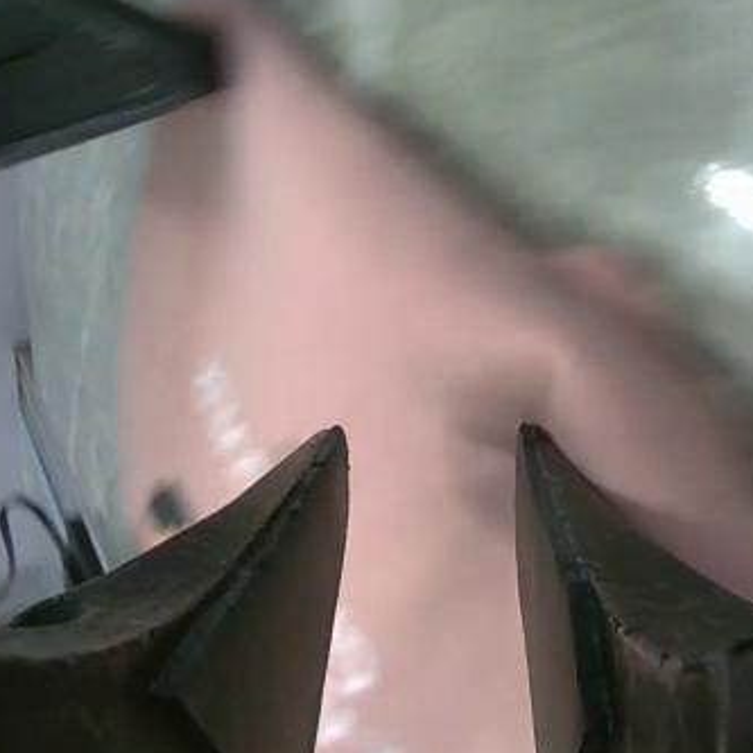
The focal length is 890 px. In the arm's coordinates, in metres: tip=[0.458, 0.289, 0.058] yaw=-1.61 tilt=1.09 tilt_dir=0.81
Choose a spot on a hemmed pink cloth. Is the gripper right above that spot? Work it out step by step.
Hemmed pink cloth: at (319, 286)
Where the gripper would land: (573, 415)
Gap right in the image ≈ -0.068 m
Gap up in the image ≈ 0.016 m
Image right, in the arm's axes = (cos(yaw), sin(yaw)) = (cos(-1.61), sin(-1.61)) = (-0.039, -0.999)
Image up, in the arm's axes = (-sin(yaw), cos(yaw)) = (0.999, -0.039)
Move = gap right × image right + gap up × image up = -0.068 × (-0.039, -0.999) + 0.016 × (0.999, -0.039) = (0.019, 0.067) m
Goal = tip + move = (0.458, 0.289) + (0.019, 0.067) = (0.477, 0.356) m
Distance to move = √(0.019² + 0.067²) = 0.070 m
Lined up (within 0.02 m)? 0.070 ≥ 0.02, so no
